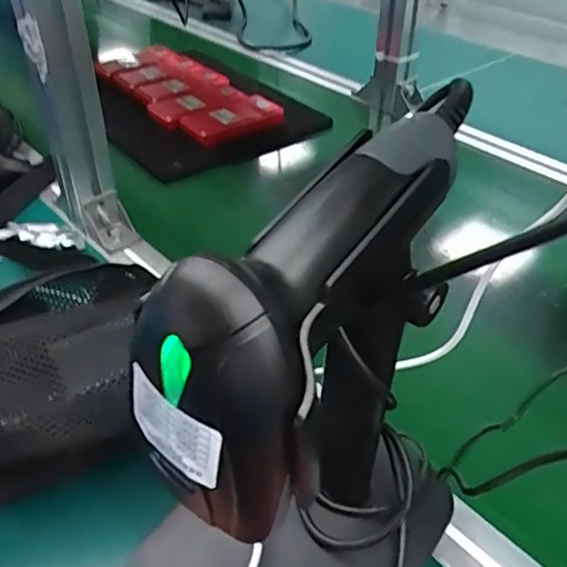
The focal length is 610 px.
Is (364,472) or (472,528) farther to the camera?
(472,528)

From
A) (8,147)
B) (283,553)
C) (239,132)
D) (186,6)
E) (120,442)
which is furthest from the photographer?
(186,6)

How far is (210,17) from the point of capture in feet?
4.066

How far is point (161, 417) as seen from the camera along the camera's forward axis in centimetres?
17.6

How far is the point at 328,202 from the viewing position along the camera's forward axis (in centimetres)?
19.0

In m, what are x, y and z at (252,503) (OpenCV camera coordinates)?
(-0.009, 0.066, 0.183)

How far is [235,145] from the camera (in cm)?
79.5

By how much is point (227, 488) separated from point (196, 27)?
3.869 ft

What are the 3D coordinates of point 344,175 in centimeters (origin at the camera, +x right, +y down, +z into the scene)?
(1.9, -3.5, 19.4)

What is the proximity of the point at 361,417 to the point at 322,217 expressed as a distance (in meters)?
0.144

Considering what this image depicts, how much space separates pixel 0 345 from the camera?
37.9 centimetres

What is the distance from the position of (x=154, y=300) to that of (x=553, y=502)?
315 mm

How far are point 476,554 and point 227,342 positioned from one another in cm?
26.1

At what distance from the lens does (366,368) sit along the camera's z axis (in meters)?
0.269

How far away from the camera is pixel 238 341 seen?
156 mm

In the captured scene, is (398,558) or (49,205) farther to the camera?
(49,205)

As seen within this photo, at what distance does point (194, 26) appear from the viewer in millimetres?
1192

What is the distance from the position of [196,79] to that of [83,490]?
641 millimetres

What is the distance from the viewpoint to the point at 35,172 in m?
0.642

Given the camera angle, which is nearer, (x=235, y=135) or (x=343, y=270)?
(x=343, y=270)

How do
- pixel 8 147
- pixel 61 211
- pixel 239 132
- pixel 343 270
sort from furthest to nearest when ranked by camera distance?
1. pixel 239 132
2. pixel 8 147
3. pixel 61 211
4. pixel 343 270

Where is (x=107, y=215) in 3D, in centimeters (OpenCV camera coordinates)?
(-16.9, -6.6, 58.1)

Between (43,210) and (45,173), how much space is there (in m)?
0.041
